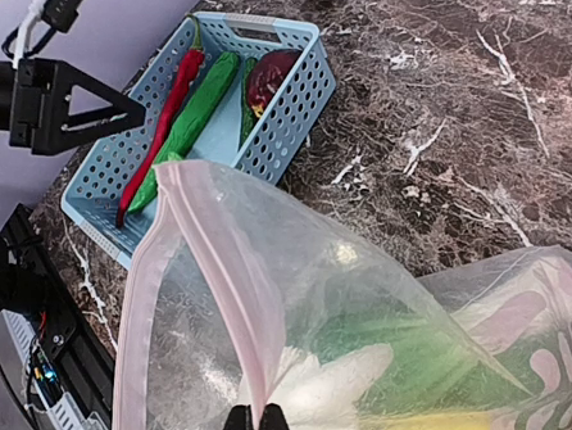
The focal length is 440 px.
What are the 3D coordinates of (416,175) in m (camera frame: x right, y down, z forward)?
(0.121, -0.036, 0.394)

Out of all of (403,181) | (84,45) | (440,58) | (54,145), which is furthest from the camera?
(84,45)

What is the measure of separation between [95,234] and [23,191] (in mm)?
358

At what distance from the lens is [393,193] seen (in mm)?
398

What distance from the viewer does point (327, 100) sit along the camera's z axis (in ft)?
1.528

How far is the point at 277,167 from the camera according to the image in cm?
44.0

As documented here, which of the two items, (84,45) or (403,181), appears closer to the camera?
(403,181)

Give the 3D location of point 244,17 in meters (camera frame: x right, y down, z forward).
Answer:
(-0.045, -0.223, 0.462)

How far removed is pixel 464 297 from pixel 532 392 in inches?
3.38

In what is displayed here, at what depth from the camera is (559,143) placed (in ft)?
1.130

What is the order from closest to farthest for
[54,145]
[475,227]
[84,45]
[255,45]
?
[54,145], [475,227], [255,45], [84,45]

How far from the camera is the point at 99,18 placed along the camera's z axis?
0.609 metres

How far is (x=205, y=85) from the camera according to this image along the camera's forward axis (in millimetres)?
520

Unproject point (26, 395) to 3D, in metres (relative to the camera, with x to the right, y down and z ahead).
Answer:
(-0.343, 0.247, 0.483)

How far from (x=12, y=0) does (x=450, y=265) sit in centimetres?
65.3

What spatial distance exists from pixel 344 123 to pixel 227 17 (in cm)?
18.7

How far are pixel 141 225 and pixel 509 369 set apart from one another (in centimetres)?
41.7

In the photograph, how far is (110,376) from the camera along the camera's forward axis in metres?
0.443

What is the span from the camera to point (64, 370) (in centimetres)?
47.6

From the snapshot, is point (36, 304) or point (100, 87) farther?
point (36, 304)

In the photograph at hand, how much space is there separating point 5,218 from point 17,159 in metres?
0.114

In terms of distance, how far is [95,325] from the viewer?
0.483m
